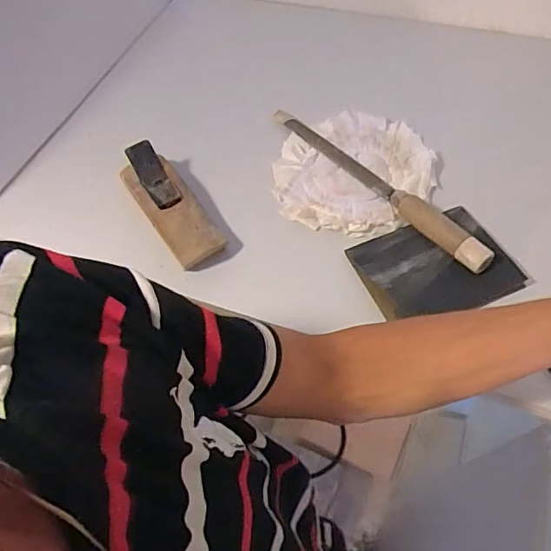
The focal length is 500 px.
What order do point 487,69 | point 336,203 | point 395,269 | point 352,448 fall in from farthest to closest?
point 352,448
point 487,69
point 336,203
point 395,269

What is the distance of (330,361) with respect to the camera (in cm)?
39.1

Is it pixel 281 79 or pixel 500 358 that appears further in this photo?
pixel 281 79

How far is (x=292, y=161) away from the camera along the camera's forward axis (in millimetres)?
585

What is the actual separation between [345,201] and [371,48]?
42.0cm

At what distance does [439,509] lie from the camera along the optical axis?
1.658 m

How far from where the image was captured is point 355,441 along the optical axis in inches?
76.94

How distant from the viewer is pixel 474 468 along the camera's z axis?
5.506 ft

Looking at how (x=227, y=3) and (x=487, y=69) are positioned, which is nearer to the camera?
(x=487, y=69)

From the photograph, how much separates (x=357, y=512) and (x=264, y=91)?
1.466m

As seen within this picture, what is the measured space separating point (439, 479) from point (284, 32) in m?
1.516

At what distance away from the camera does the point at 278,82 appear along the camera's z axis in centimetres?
96.3

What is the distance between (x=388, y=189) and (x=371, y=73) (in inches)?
16.84

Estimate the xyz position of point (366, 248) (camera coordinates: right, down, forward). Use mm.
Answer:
(94, -28, 523)

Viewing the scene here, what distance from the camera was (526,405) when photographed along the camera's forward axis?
42.5 centimetres

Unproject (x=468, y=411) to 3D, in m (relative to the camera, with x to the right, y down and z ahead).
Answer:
(0.686, 0.482, 1.790)

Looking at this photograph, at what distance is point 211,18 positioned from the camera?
872mm

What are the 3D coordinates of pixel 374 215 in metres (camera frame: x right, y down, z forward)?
(0.104, -0.063, 0.533)

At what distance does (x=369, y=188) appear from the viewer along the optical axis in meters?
0.552

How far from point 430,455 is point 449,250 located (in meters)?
1.514

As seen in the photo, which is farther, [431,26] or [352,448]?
[352,448]

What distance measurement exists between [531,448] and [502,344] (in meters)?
1.488

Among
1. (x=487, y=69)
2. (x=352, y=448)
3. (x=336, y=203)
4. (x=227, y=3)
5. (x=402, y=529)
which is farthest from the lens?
(x=352, y=448)
